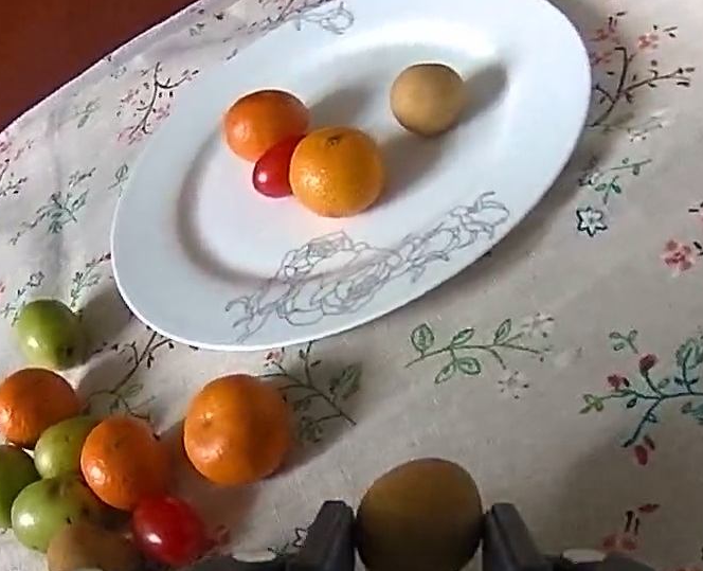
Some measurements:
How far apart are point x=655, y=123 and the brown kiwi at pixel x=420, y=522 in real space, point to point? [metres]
0.18 m
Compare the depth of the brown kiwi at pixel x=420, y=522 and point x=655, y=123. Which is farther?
point x=655, y=123
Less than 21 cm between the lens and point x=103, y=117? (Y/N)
N
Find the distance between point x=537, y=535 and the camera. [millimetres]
184 mm
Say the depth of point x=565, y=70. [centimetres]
27 cm
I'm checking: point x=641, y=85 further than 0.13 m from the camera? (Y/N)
Y
